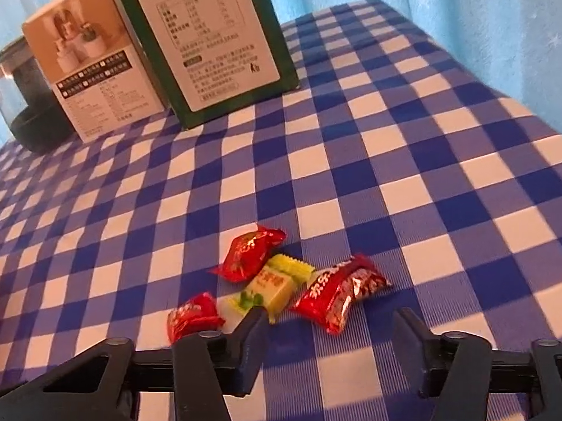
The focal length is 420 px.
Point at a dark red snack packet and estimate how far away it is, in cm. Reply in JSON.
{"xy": [328, 297], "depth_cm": 20.4}
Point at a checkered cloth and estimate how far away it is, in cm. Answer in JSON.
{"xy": [394, 158], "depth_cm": 28.3}
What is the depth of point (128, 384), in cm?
7.4
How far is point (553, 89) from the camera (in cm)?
66.2
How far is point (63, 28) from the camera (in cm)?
37.2
